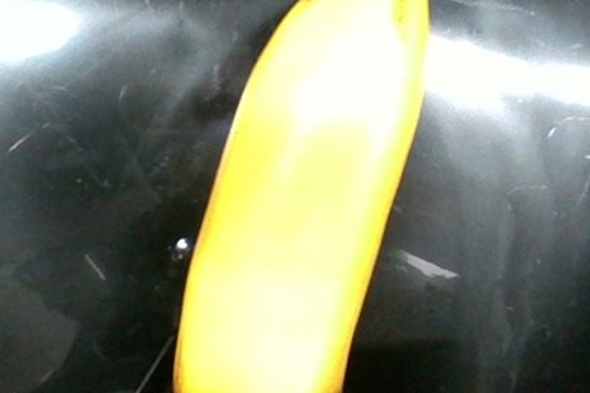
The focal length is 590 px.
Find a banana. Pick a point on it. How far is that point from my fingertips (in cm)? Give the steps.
Where the fingertips would meet: at (255, 391), depth ≈ 16.4 cm
Banana: at (325, 122), depth ≈ 10.9 cm
Forward = object depth − fingertip depth = 10.9 − 16.4 = -5.5 cm
Right of the fingertips ≈ 1.7 cm
Down from the fingertips ≈ -7.1 cm
Distance = √(forward² + right² + down²) = √((-5.5)² + 1.7² + (-7.1)²) = 9.1 cm
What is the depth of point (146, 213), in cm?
15.2
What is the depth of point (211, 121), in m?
0.150
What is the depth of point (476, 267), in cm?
15.8
